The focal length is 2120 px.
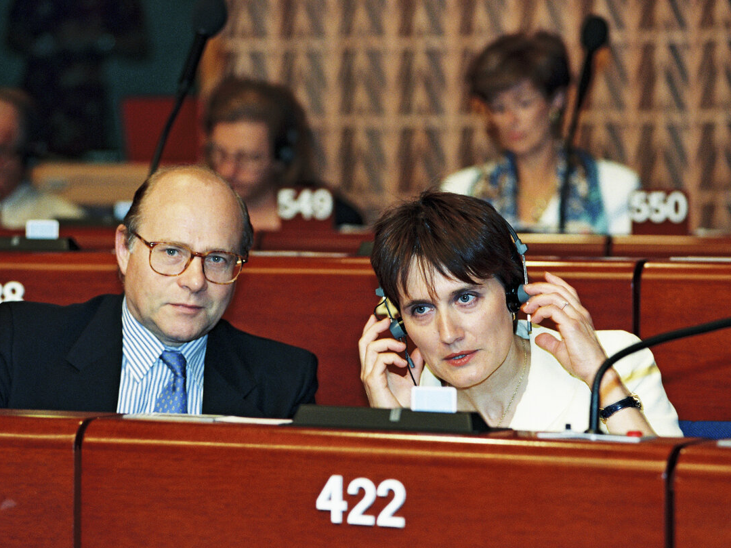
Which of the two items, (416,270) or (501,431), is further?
(416,270)

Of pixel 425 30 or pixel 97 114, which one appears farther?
pixel 97 114

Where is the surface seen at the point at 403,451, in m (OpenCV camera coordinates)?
(0.04, 0.19, 2.23)

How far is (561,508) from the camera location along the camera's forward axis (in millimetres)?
2095

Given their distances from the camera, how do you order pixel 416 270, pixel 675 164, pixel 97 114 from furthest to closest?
pixel 97 114 → pixel 675 164 → pixel 416 270

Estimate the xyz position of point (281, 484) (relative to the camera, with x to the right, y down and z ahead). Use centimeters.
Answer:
(-9, 23, 229)

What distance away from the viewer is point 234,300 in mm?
4592

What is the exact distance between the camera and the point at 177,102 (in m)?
5.40

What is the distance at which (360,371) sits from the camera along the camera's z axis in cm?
425

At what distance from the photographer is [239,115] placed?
25.2 ft

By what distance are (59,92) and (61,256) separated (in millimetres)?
6661

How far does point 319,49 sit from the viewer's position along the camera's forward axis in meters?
9.69

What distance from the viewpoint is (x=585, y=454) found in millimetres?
2103

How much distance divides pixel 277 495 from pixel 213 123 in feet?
18.2

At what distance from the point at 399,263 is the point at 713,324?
126cm

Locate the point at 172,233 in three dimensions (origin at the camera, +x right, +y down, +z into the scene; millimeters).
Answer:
(-381, -80, 4174)

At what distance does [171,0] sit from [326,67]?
1699 millimetres

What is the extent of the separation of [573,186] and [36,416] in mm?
5031

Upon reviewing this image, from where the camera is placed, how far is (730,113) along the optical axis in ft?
29.4

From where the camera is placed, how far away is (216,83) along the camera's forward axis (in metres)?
9.90

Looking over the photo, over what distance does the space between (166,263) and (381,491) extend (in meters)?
2.01

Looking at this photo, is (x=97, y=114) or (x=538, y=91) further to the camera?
(x=97, y=114)

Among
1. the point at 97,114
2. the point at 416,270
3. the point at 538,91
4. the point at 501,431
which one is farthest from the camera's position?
the point at 97,114
